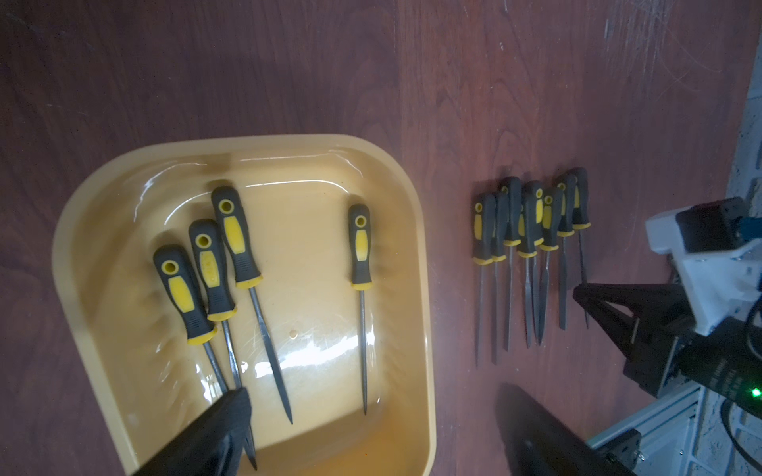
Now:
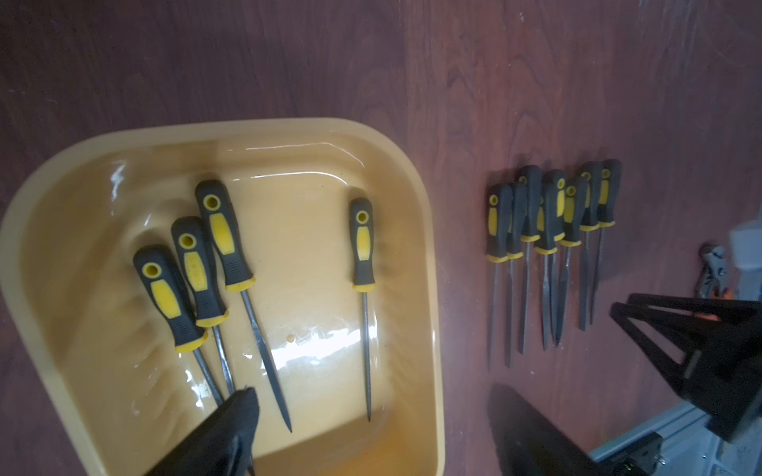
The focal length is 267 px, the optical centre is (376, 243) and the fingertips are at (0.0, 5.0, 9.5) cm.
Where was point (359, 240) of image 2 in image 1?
[358, 242]
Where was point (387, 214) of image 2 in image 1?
[383, 219]
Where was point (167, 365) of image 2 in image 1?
[179, 357]
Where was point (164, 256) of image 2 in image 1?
[181, 254]
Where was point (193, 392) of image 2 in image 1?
[201, 384]
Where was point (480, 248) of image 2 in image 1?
[467, 251]
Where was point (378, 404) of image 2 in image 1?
[374, 397]
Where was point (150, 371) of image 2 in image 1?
[163, 365]
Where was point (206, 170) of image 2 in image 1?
[222, 177]
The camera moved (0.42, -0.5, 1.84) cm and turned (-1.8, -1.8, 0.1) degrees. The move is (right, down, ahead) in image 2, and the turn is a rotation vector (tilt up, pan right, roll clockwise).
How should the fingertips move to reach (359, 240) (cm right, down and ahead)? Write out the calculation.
Match in image 1: (358, 242)
Lens distortion: small
Without the rotation = (358, 242) rotated by (1.8, 1.8, -0.1) degrees = (366, 234)
Disparity in x = 366 - 359 = 7 px, too small to triangulate
Estimated depth ≈ 18.1 cm
Right of the camera = (x - centre x) × depth / focal length = (359 - 376) × 18.1 / 267 = -1.2 cm
Down from the camera = (y - centre y) × depth / focal length = (240 - 243) × 18.1 / 267 = -0.2 cm
From the fingertips = (right, down, depth) - fingertips = (-1.2, -0.2, 18.1) - (0.0, 5.0, 9.5) = (-1.2, -5.2, 8.6) cm
Between the fingers? no
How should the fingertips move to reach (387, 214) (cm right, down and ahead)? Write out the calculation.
Match in image 1: (383, 219)
Lens distortion: small
Without the rotation = (383, 219) rotated by (1.8, 1.8, -0.1) degrees = (391, 210)
Disparity in x = 391 - 387 = 4 px, too small to triangulate
Estimated depth ≈ 17.3 cm
Right of the camera ≈ 0.7 cm
Down from the camera ≈ -1.7 cm
From the fingertips = (right, down, depth) - fingertips = (0.7, -1.7, 17.3) - (0.0, 5.0, 9.5) = (0.7, -6.7, 7.8) cm
Between the fingers? no
